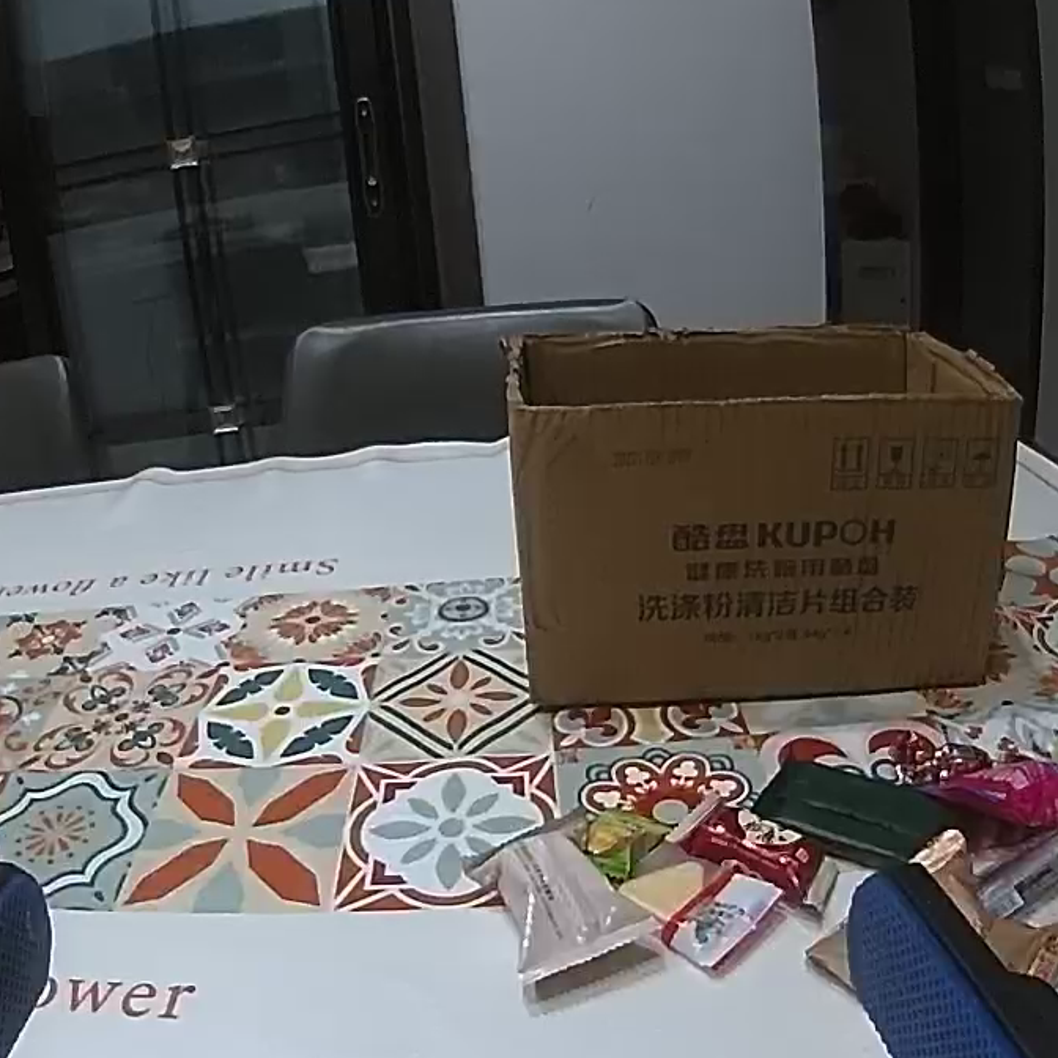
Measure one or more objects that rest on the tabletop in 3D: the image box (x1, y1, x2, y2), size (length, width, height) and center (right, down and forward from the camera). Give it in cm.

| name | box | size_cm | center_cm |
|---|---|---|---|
| snack packet | [471, 814, 660, 989] | [5.4, 4.6, 3.0] | [1.3, 13.1, 32.1] |
| snack packet | [675, 803, 823, 902] | [5.1, 2.0, 2.1] | [8.5, 12.2, 34.1] |

